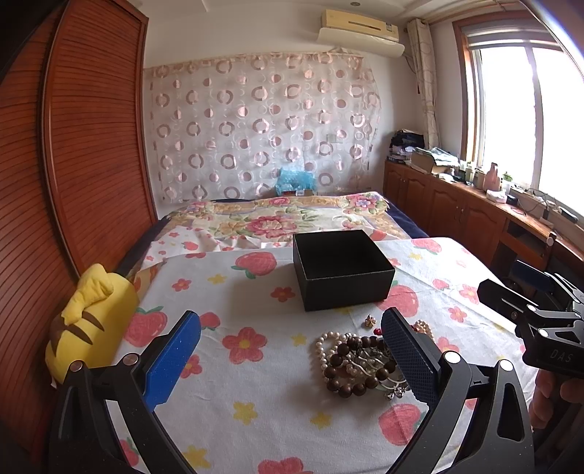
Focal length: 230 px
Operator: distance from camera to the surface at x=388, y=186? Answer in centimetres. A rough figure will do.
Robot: About 217 centimetres from the camera.
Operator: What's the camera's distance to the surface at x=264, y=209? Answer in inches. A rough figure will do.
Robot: 55 inches or so.
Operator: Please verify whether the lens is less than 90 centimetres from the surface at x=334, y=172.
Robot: No.
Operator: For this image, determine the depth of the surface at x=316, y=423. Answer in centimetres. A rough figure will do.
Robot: About 17 centimetres from the camera.
